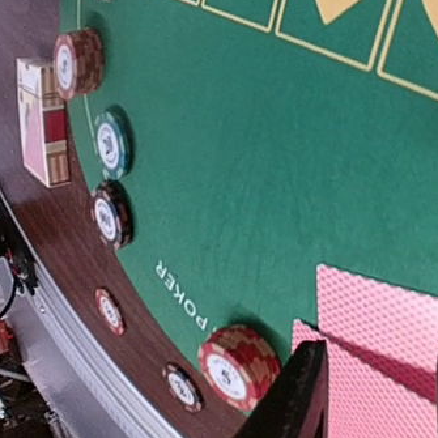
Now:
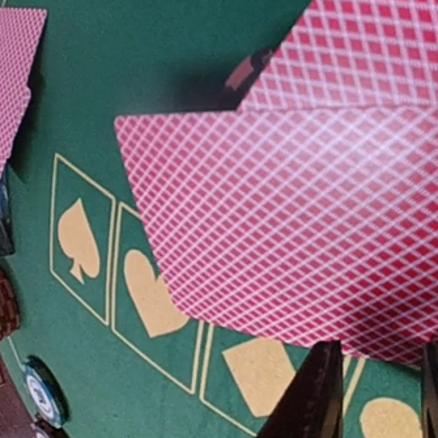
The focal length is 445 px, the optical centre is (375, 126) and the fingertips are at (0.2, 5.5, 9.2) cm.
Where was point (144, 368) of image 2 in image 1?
[224, 27]
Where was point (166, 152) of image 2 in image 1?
out of view
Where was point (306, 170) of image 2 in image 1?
out of view
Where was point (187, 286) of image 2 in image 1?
out of view
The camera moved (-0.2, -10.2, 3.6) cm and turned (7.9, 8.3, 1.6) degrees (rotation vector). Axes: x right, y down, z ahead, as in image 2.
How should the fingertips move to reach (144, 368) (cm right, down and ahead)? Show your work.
Same point in image 1: (224, 27)
Lens distortion: too large to triangulate
Depth by eye ≈ 13.0 cm
Right of the camera ≈ -8.4 cm
Down from the camera ≈ 8.8 cm
Offset = (right, down, depth) − fingertips = (-8.4, 8.8, 13.0) − (0.2, 5.5, 9.2) = (-8.6, 3.3, 3.8) cm
Between the fingers? no
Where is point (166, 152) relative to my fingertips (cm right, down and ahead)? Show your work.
Same point in image 1: out of view, so can't triangulate
Depth by eye ≈ 9.4 cm
Right of the camera ≈ -4.8 cm
Down from the camera ≈ 0.6 cm
Offset = (right, down, depth) − fingertips = (-4.8, 0.6, 9.4) − (0.2, 5.5, 9.2) = (-5.0, -4.9, 0.2) cm
Between the fingers? no
